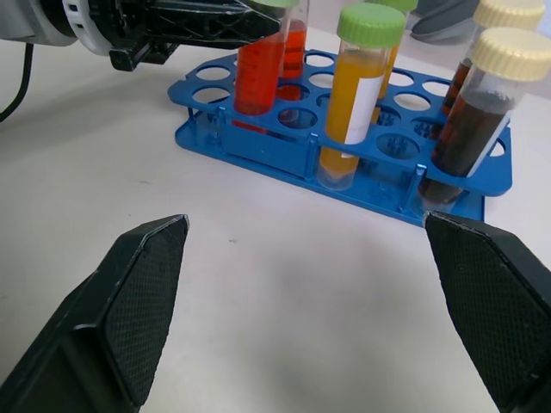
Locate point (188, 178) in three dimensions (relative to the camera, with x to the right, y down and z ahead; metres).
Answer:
(-0.062, -0.020, 0.259)

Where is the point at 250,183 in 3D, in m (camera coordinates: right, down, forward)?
(-0.016, -0.016, 0.258)

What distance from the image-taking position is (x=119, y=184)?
0.823 feet

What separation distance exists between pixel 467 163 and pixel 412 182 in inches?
1.28

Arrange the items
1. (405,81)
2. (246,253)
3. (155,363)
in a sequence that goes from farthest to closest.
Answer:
1. (405,81)
2. (246,253)
3. (155,363)

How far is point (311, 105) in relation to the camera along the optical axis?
0.25 meters

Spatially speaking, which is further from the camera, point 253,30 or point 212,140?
point 212,140

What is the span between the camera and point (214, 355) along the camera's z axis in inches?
6.61

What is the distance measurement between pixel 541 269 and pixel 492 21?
19.7 cm

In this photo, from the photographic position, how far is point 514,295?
64mm

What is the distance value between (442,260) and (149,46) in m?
0.20

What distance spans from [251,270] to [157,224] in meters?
0.12

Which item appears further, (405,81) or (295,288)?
(405,81)

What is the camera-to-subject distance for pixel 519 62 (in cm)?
15.8

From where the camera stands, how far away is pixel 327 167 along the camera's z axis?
0.24 metres

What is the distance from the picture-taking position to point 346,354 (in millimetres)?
167

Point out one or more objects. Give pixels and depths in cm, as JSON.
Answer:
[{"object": "dark brown-red tube", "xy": [465, 130], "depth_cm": 19.2}, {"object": "yellow tube", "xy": [358, 98], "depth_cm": 19.6}]

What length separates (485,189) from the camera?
201mm
